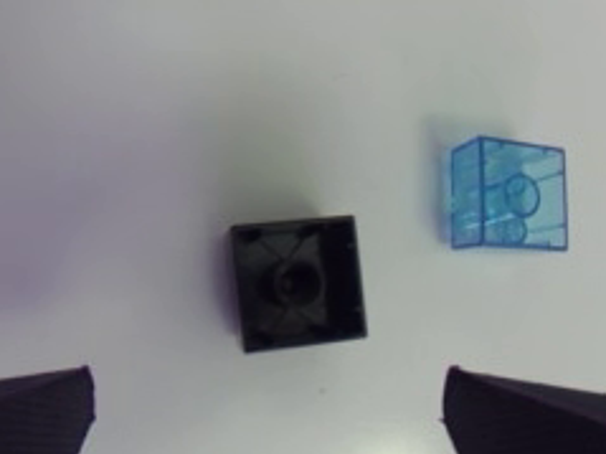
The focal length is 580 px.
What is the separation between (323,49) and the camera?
0.174 meters

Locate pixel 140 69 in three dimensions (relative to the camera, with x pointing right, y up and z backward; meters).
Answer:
(-0.048, 0.047, -0.162)

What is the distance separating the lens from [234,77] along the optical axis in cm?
16.7

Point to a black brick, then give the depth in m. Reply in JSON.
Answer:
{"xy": [300, 282], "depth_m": 0.145}

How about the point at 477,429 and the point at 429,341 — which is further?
the point at 429,341

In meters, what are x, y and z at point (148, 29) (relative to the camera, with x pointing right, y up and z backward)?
(-0.046, 0.060, -0.163)

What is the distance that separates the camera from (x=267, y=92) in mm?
169

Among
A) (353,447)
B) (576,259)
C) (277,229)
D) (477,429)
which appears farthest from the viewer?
(576,259)

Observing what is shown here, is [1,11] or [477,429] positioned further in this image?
[1,11]

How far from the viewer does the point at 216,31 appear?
16.8 centimetres

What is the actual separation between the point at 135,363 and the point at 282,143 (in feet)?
0.251

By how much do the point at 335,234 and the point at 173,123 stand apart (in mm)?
58

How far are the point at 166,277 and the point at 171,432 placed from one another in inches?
1.74

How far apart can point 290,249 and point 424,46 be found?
8.7 cm

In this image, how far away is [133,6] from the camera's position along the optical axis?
0.163 m

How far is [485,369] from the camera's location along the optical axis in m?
0.176

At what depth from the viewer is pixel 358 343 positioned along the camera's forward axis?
0.550 ft

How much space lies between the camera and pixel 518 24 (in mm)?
193
